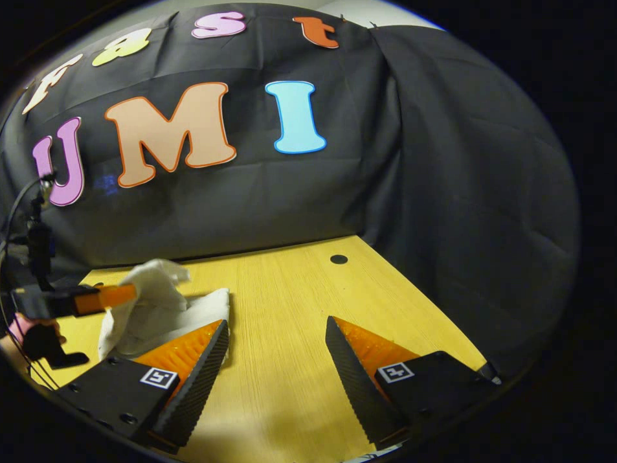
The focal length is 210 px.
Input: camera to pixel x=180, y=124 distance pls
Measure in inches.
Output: 14 inches
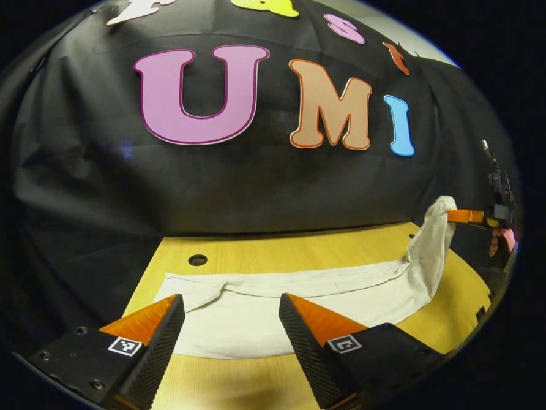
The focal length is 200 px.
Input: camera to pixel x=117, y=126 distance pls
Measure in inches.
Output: 14 inches
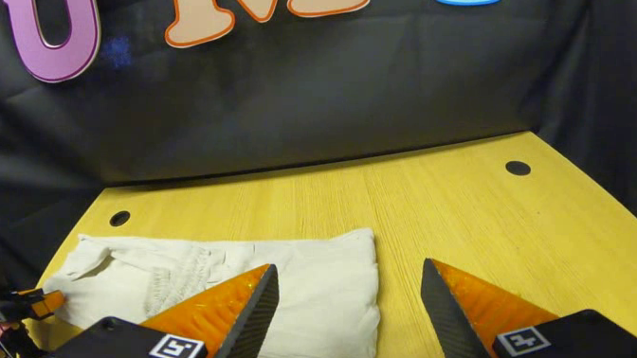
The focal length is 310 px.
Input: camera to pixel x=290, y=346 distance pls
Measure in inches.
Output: 12 inches
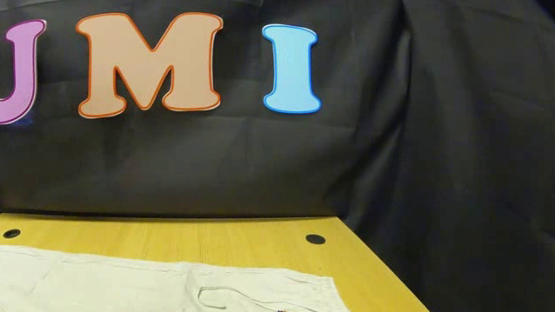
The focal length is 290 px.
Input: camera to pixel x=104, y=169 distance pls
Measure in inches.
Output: 23 inches
